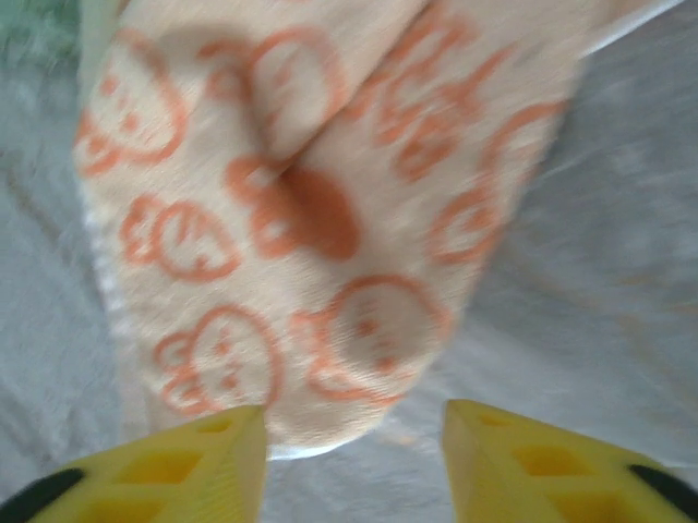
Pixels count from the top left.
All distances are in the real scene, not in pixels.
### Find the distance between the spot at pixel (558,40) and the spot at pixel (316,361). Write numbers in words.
Five inches.

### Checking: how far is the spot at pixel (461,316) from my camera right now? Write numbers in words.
Six inches.

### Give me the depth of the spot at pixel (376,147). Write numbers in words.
Six inches.

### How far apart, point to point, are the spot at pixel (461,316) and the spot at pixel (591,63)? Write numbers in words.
Four inches.

